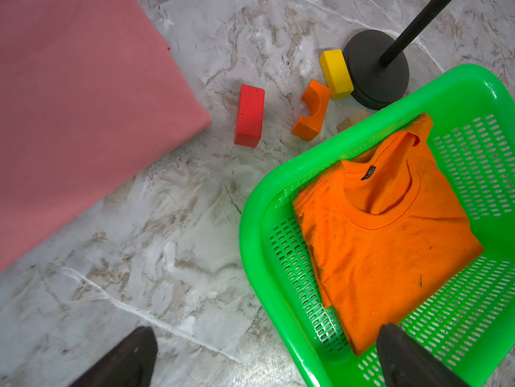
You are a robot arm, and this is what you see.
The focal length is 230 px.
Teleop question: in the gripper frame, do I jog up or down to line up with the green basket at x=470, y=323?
down
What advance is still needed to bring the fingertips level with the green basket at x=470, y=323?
4.2 inches
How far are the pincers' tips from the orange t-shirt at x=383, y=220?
9.3 inches
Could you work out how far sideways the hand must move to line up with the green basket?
right 8.8 inches
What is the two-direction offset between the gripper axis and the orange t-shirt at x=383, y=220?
right 5.6 inches and down 2.1 inches
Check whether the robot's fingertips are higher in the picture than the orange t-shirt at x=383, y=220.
no
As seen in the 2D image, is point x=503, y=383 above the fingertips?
no
